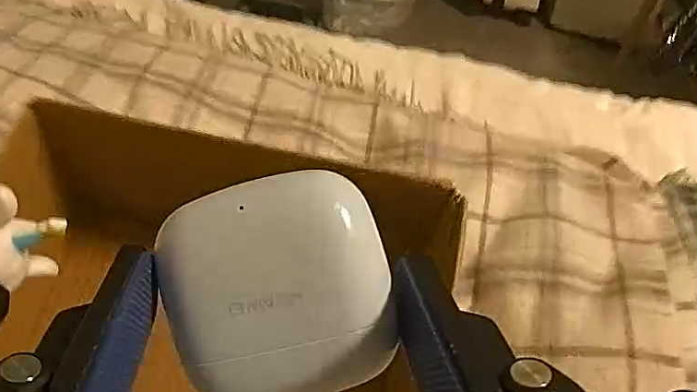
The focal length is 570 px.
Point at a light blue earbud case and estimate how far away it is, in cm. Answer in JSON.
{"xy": [277, 289], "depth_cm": 10.4}
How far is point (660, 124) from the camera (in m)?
0.549
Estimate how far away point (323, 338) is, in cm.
10.2
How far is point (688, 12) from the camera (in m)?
1.019
